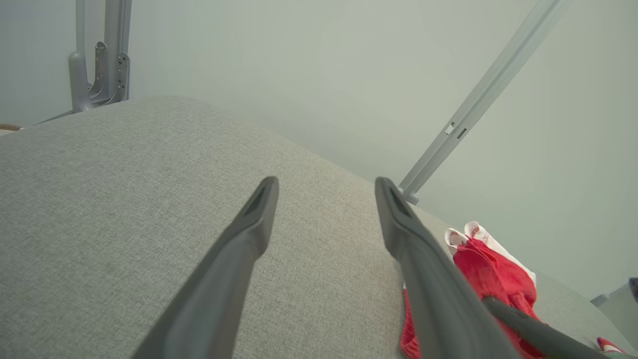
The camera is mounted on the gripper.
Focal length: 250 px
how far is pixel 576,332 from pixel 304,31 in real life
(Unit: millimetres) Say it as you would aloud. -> eight hundred ten millimetres
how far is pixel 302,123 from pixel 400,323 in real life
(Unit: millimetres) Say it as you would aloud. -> five hundred ninety-three millimetres
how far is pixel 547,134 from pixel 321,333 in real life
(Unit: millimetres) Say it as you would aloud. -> eight hundred thirteen millimetres
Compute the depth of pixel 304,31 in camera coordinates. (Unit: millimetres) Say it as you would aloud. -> six hundred eleven millimetres
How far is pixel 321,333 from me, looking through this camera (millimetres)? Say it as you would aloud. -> one hundred ninety-seven millimetres
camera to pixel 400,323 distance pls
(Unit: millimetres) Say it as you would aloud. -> two hundred thirty-four millimetres
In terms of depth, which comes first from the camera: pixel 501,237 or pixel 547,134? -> pixel 547,134
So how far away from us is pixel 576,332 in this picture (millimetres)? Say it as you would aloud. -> three hundred sixty-seven millimetres
